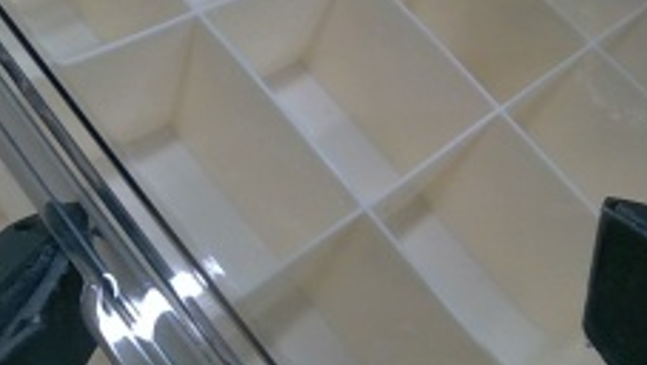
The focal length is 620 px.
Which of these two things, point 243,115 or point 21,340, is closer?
point 21,340

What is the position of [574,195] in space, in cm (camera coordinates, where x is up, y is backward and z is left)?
(-0.3, -16.6, -6.5)

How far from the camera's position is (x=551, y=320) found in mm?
191

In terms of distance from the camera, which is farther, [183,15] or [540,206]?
[540,206]

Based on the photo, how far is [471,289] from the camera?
0.197 meters

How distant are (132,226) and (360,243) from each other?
0.075m

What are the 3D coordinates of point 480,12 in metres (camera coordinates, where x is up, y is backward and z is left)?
(0.060, -0.225, -0.055)

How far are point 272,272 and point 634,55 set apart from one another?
0.176 meters

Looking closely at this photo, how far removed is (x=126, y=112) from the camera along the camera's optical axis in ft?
0.528

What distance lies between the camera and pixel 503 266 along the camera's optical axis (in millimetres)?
194

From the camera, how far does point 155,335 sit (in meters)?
0.071

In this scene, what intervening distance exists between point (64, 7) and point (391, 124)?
110 mm

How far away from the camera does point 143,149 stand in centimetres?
17.7

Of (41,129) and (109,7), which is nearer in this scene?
(41,129)

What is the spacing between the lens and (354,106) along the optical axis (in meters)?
0.208

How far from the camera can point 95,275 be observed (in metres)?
0.076

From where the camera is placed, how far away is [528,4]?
21.3cm

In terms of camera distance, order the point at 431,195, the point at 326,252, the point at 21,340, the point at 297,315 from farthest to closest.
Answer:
the point at 431,195
the point at 297,315
the point at 326,252
the point at 21,340

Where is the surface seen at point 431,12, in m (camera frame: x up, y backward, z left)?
(0.064, -0.238, -0.041)

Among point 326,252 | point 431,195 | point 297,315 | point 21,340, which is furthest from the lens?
point 431,195

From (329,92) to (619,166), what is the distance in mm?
102
